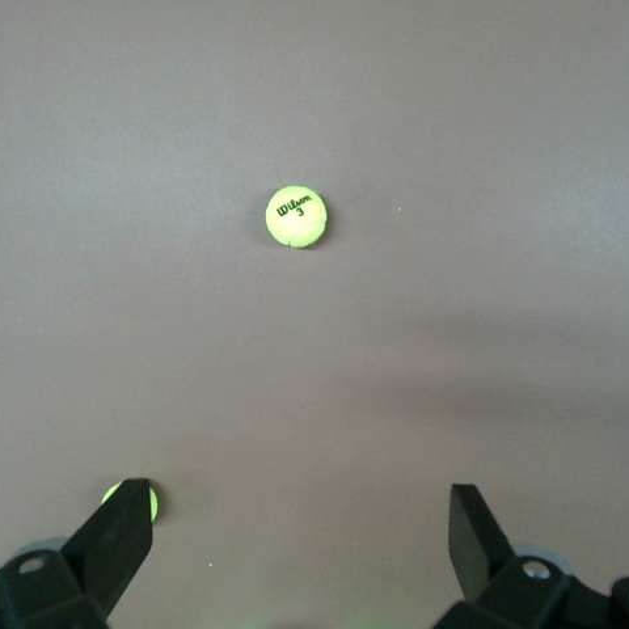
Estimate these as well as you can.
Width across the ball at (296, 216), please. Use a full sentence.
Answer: To fit around the ball at (296, 216), the fingers should spread 6.9 centimetres.
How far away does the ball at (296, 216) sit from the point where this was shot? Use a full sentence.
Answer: Measured from the camera, the ball at (296, 216) is 55.7 centimetres away.
